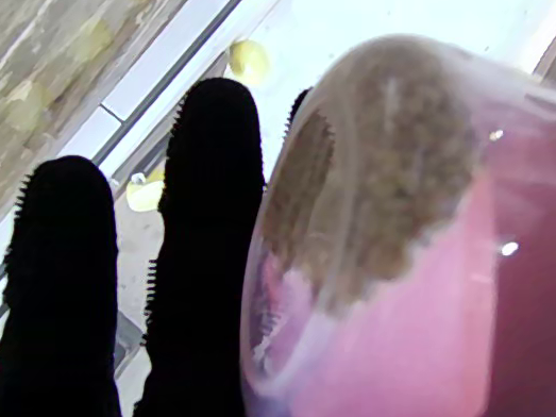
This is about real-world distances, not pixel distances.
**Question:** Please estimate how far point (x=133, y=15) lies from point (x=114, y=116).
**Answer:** 15.3 centimeters

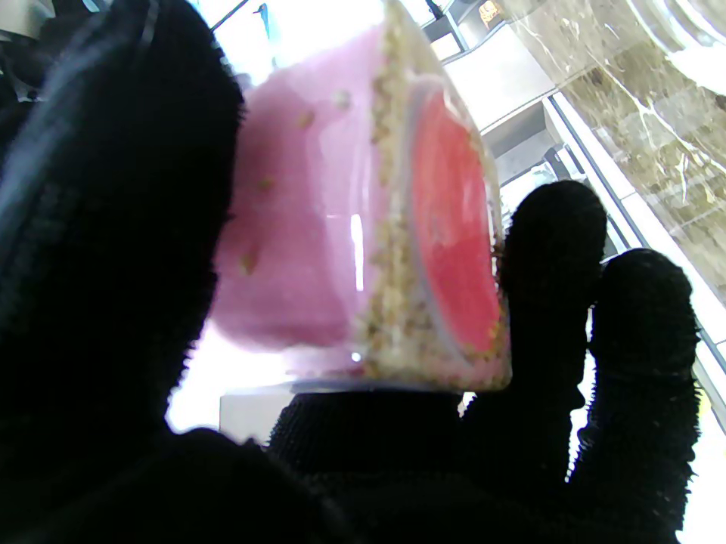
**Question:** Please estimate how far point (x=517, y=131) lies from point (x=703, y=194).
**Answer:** 47.5 centimeters

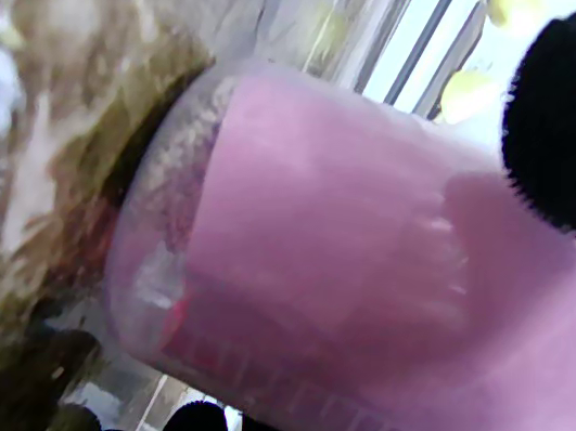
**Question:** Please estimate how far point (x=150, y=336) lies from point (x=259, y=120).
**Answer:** 3.8 centimeters

